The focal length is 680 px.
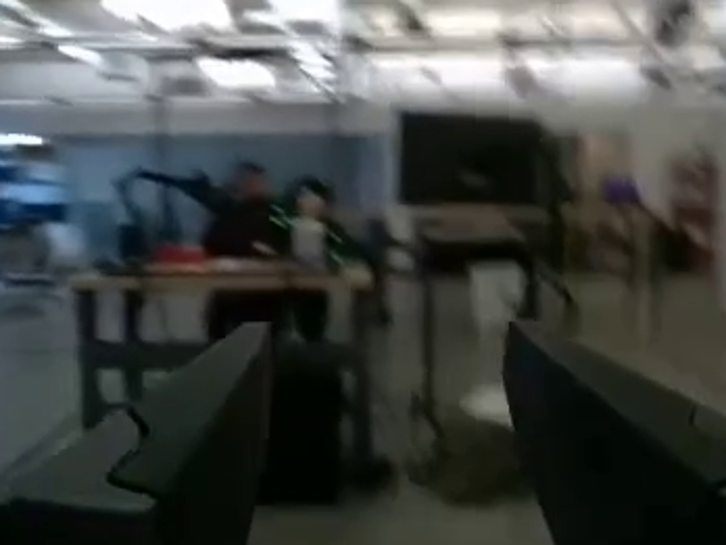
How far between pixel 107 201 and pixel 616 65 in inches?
141.07

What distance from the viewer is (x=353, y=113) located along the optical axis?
4735 mm

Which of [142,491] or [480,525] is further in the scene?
[480,525]

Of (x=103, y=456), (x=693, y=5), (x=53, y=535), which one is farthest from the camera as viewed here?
(x=693, y=5)

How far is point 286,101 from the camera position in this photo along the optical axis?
4.755 m

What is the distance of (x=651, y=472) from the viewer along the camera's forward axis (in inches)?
2.74

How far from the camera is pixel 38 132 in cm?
476.2

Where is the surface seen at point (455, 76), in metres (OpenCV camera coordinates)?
(0.635, -1.352, 4.681)

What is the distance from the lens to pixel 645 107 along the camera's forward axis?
4489mm

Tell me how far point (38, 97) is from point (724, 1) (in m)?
4.609

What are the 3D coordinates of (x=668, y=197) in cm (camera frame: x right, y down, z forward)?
(196.7, -48.7, 444.3)

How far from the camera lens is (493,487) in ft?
7.303

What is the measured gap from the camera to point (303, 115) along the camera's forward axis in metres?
4.748

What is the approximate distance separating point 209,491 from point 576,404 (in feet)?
0.145

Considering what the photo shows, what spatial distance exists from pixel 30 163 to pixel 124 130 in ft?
2.291

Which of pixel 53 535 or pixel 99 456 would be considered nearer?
pixel 53 535

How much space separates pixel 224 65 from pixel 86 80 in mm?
1009

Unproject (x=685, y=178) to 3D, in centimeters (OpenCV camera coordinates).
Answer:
(207.3, -60.7, 443.5)

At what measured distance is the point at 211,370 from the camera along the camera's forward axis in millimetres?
86

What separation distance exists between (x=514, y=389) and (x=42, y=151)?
523.7 cm

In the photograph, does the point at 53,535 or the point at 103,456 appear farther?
the point at 103,456

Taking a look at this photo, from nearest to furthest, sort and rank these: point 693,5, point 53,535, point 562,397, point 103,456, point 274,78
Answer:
1. point 53,535
2. point 103,456
3. point 562,397
4. point 693,5
5. point 274,78

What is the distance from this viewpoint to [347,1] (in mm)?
4380
